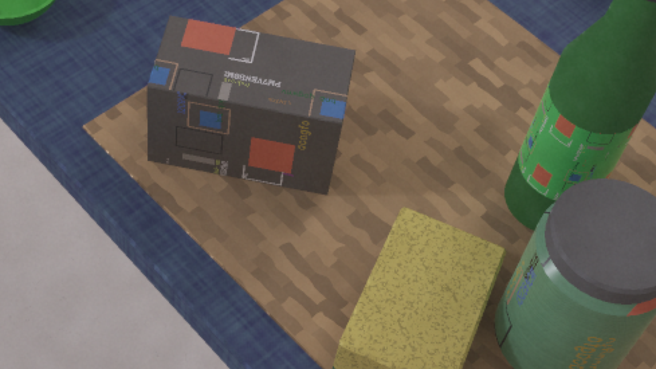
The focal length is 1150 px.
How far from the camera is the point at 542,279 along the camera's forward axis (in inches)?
25.85

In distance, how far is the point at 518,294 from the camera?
69.3cm

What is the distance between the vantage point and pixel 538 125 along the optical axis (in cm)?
73.7

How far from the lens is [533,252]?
0.666 metres

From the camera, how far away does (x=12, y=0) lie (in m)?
0.859

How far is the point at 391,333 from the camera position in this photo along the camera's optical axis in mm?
692

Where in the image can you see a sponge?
[419, 313]

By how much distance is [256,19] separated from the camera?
878mm

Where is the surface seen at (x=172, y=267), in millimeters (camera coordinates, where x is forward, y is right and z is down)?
(749, -102, 54)

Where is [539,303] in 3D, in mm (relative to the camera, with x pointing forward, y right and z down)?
(669, 122, 69)

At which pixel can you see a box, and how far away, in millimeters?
[247,103], 726 millimeters

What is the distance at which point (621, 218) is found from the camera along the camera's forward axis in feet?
2.146

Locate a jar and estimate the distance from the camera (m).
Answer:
(589, 285), 0.631 m
